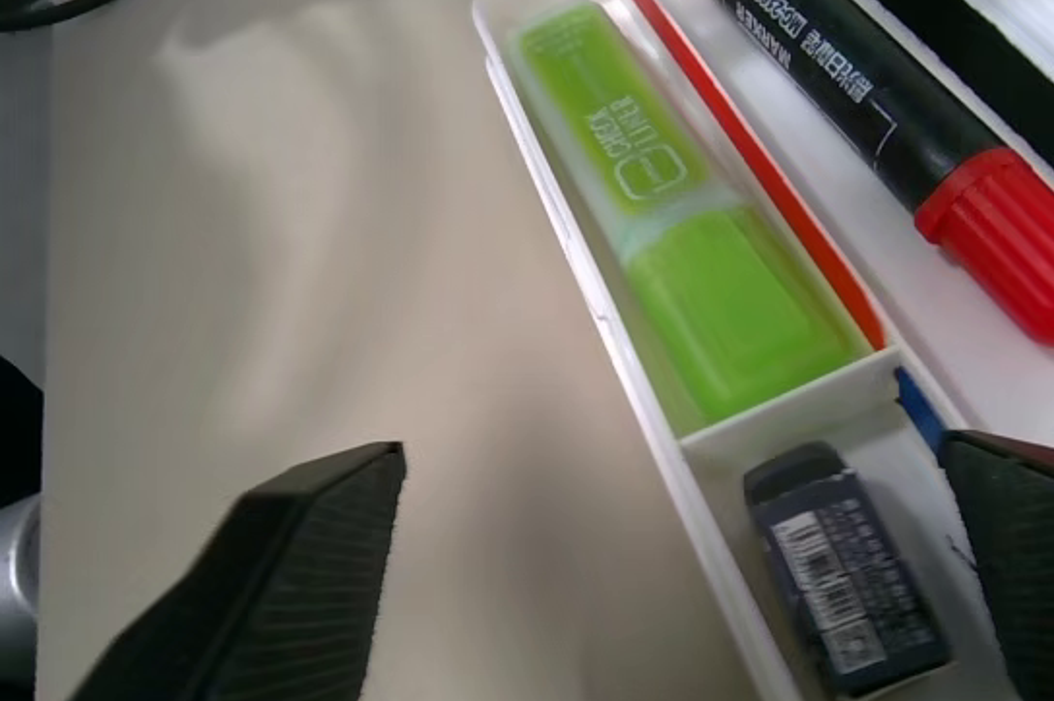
> Longest visible extent of the small dark eraser-like block at x=847, y=581?
3.7 cm
> What's the small dark eraser-like block at x=847, y=581's width?
1.7 cm
> I'd like the distance from the camera to the small dark eraser-like block at x=847, y=581.
10.5 cm
